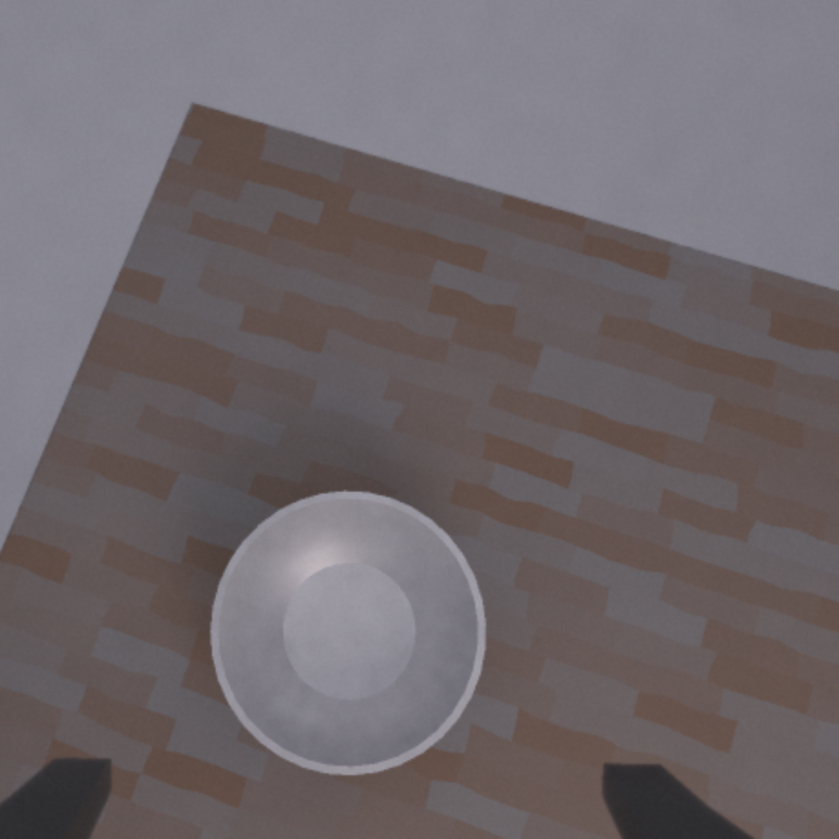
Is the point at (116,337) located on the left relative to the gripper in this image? yep
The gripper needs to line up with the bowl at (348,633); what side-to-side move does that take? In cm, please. left: 0.4 centimeters
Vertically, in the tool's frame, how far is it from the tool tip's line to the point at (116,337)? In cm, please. up: 3.8 centimeters
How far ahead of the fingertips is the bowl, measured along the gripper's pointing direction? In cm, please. 27.7 centimeters
